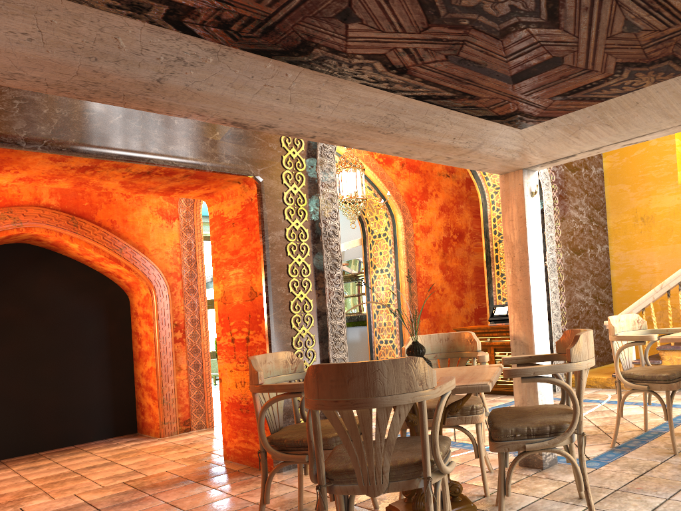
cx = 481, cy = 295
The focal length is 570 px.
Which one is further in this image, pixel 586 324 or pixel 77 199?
pixel 586 324

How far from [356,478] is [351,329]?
10243 millimetres

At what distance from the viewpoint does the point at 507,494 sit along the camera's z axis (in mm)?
3261

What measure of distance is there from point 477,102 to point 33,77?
2.07 meters

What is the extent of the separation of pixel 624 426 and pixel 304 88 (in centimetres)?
458

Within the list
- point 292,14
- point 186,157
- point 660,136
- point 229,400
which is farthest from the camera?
point 229,400

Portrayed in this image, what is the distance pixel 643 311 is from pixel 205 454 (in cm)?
574

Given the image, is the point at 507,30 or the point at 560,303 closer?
the point at 507,30

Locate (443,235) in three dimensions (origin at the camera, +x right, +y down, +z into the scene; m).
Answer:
(-0.71, -1.23, 11.45)

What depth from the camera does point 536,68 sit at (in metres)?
2.88

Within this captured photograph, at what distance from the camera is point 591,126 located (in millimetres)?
3769

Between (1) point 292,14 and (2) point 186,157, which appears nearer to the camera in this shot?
(1) point 292,14

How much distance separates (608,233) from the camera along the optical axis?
9963mm

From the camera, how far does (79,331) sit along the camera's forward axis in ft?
24.5

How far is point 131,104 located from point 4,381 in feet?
20.2

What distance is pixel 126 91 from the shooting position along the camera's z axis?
8.27 feet

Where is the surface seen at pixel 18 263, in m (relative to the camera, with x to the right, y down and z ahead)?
(-5.70, -0.40, 7.04)

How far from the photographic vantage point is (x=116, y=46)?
87.6 inches

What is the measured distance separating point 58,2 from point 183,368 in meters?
6.49

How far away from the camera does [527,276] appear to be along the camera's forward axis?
4.65 m

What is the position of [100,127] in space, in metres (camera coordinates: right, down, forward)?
(-2.87, -1.27, 4.28)

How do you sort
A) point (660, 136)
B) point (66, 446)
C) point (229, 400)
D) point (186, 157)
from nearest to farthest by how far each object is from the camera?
point (660, 136), point (186, 157), point (229, 400), point (66, 446)

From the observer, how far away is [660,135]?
13.0 ft
